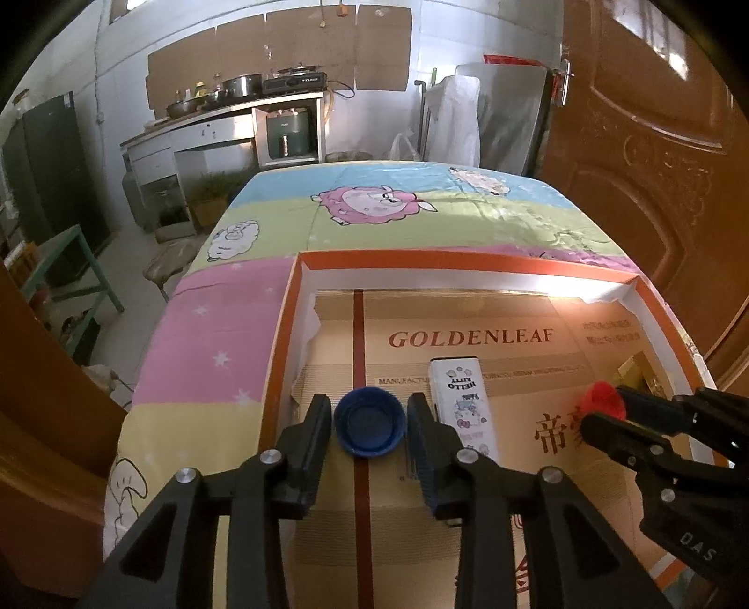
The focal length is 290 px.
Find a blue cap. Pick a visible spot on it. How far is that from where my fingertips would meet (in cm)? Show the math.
Where the fingertips would meet: at (370, 402), depth ~ 13.1 cm
Blue cap: at (370, 417), depth ~ 11.7 cm
Ahead = object depth - fingertip depth = 11.7 - 13.1 = -1.4 cm
Right of the fingertips ~ 0.0 cm
Down from the fingertips ~ 0.3 cm
Total distance = sqrt(ahead**2 + right**2 + down**2) = sqrt((-1.4)**2 + 0.0**2 + 0.3**2) = 1.4 cm
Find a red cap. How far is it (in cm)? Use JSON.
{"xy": [602, 398], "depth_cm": 11.6}
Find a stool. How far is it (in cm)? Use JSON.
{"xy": [180, 252], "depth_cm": 89.7}
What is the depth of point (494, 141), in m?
1.160
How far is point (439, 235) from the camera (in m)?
0.250
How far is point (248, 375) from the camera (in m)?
0.147
